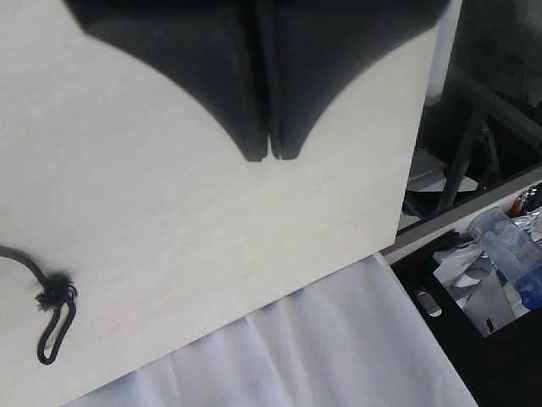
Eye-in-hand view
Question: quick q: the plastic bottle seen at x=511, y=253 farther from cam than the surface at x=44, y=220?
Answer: yes

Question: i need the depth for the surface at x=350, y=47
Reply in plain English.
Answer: 2.5 inches.

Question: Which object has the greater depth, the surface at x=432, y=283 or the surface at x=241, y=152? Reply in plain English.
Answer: The surface at x=432, y=283, it's more distant.

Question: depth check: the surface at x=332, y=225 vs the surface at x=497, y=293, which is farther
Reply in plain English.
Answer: It would be the surface at x=497, y=293.

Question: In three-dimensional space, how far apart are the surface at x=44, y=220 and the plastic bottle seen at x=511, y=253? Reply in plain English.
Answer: 28.9 inches

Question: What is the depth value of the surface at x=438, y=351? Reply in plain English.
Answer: Maybe 23.9 inches.

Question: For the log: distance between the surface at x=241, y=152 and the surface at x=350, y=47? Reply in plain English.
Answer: It's about 13.2 inches.

